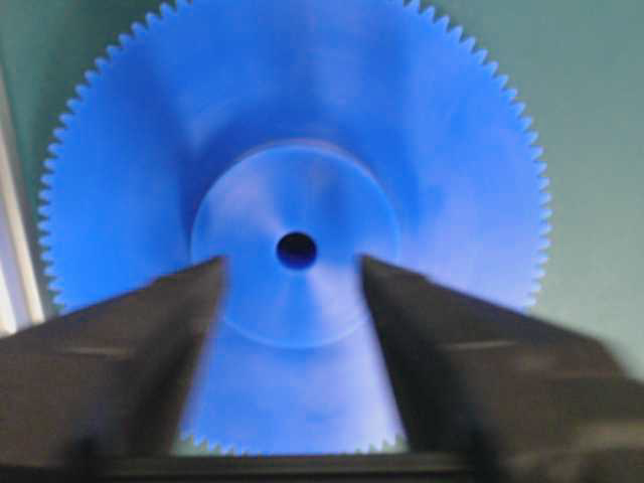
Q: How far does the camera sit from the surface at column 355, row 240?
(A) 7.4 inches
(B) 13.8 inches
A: A
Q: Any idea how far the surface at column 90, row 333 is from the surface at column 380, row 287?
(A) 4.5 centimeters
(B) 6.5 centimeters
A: B
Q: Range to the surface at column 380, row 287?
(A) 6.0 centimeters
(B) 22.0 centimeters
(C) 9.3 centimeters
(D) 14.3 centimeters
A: D
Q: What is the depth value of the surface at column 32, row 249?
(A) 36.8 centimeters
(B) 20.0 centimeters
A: B
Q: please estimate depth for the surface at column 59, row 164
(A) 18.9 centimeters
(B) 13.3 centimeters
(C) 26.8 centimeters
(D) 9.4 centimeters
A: A
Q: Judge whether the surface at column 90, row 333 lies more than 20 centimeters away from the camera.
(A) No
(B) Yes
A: A
